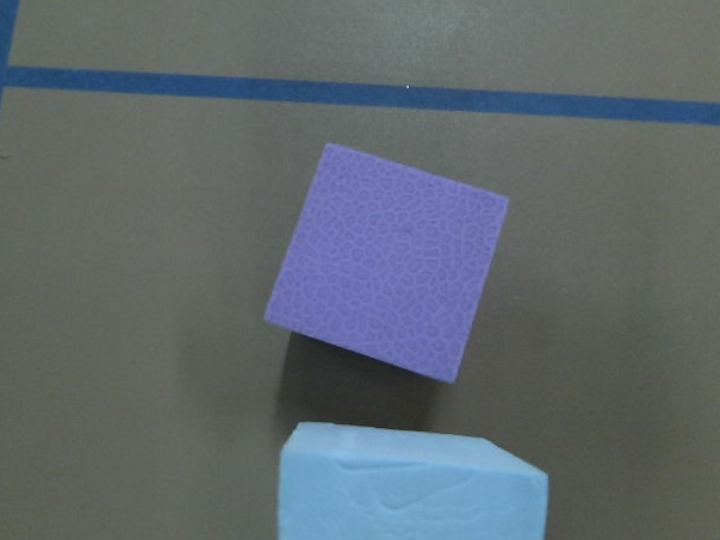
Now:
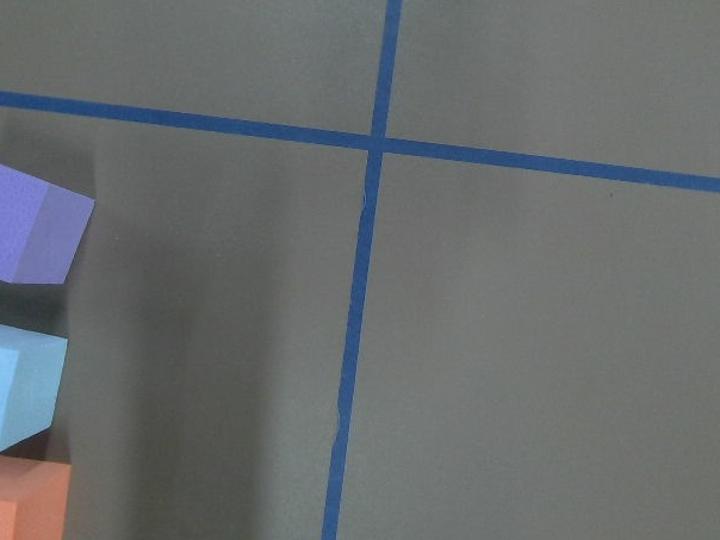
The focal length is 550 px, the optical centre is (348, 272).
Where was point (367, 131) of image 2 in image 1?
out of view
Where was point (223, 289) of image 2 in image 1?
[704, 375]
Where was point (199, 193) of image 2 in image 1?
[645, 219]
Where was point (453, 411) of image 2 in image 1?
out of view
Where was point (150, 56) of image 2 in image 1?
[543, 15]
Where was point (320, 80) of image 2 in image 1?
out of view
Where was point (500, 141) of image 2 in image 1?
out of view
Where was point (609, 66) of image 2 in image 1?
out of view
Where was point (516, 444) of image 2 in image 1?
out of view
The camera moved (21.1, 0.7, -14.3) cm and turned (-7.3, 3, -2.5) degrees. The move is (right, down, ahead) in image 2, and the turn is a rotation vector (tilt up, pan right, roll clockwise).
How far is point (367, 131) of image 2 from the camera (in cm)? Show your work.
Same point in image 1: out of view, so can't triangulate
Estimated depth: about 37.1 cm
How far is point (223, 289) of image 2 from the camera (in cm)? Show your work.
Same point in image 1: (704, 375)
Lens distortion: small
Without the rotation = (704, 375) rotated by (7.3, -3, 2.5) degrees = (656, 316)
Shift in x = 656 - 223 = 433 px
Pixels from centre = 656 - 348 = 308 px
Depth = (focal length * move right - pixels from centre * move ahead) / shift = (550 * 21.1 - 308 * (-14.3)) / 433 = (11605 - (-4404.4)) / 433 = 16009.4 / 433 = 37.0 cm
